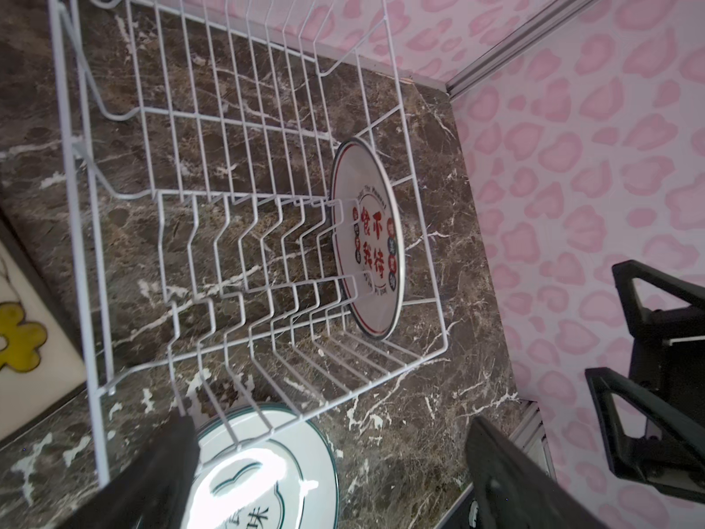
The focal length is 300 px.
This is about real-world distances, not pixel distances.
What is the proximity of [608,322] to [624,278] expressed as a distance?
1.572 feet

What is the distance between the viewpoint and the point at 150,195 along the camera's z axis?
28.5 cm

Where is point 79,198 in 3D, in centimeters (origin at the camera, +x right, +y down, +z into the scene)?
(-24.6, -5.6, 24.9)

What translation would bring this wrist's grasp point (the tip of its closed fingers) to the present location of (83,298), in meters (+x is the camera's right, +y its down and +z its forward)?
(-0.148, -0.032, 0.065)

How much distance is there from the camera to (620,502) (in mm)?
655

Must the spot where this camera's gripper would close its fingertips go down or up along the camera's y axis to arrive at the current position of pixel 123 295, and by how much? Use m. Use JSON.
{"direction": "up", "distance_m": 0.024}

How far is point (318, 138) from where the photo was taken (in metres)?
0.428

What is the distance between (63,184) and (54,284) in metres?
0.084

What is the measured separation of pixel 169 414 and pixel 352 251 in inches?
10.04

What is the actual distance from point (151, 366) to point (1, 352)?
0.323 ft

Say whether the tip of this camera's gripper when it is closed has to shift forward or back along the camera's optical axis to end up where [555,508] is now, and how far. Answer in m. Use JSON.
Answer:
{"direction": "back", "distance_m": 0.029}

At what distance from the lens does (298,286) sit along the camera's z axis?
1.238 feet

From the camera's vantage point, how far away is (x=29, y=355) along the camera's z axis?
0.628 ft

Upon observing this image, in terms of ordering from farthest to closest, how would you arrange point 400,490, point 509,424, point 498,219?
point 498,219 > point 509,424 > point 400,490

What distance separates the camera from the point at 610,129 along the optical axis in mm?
573

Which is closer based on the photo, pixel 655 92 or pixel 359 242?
pixel 359 242

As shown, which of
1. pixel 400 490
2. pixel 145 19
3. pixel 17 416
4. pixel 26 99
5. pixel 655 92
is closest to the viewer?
pixel 17 416

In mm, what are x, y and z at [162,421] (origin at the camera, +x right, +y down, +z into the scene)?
(-178, 138, 265)

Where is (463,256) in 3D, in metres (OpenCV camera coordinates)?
(0.226, -0.016, 0.632)

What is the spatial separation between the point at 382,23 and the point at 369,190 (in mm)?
345

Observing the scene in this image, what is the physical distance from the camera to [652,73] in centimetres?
52.4

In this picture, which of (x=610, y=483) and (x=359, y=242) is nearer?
(x=359, y=242)

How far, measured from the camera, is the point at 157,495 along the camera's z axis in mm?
67

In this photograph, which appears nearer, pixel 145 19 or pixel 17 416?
pixel 17 416

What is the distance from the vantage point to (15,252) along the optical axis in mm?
190

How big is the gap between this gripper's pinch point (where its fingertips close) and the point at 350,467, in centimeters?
35.2

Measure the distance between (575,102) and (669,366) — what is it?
535 mm
